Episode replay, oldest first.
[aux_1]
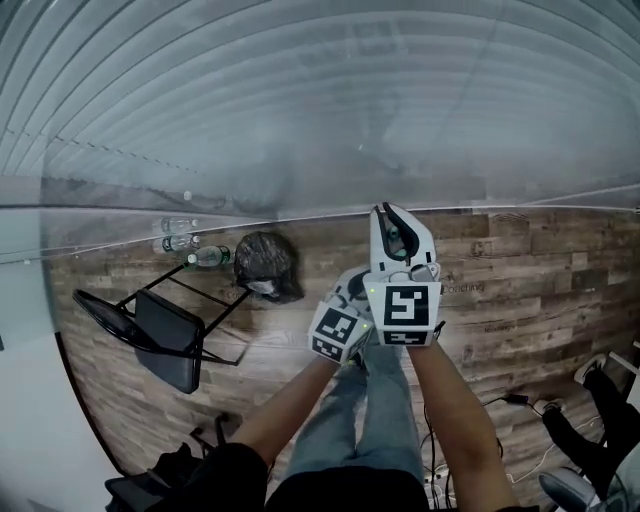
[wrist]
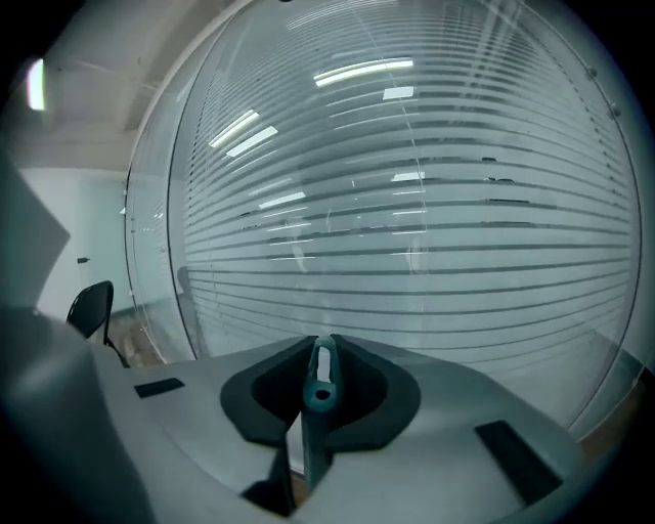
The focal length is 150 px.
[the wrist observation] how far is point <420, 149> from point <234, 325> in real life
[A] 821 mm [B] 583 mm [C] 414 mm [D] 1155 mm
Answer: [C] 414 mm
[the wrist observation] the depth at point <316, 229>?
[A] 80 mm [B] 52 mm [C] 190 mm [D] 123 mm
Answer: [C] 190 mm
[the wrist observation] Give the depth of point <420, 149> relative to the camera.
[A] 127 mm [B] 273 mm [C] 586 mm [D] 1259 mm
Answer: [A] 127 mm
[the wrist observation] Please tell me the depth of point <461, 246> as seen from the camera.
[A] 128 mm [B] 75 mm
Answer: [A] 128 mm
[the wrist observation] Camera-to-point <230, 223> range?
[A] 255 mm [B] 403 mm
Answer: [A] 255 mm
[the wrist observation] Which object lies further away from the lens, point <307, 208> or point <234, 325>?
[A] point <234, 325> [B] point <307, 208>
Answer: [A] point <234, 325>
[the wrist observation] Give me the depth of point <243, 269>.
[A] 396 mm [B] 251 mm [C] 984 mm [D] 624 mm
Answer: [B] 251 mm
